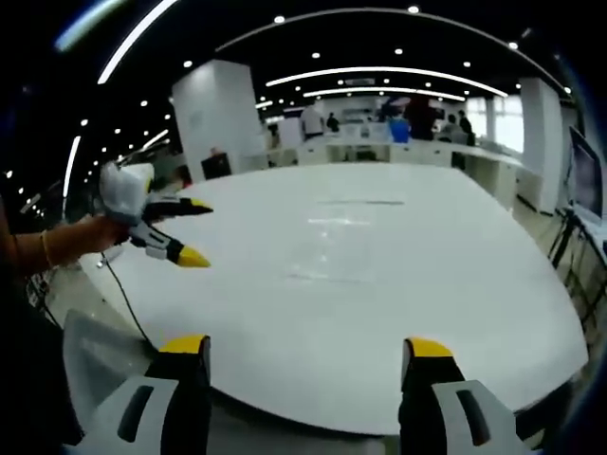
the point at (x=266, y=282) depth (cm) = 36.0
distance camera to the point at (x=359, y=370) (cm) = 20.1
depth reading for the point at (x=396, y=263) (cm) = 35.4
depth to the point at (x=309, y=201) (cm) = 66.5
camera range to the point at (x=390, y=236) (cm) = 43.3
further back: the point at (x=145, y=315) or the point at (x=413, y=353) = point at (x=145, y=315)
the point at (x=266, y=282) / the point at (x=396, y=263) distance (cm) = 25.0
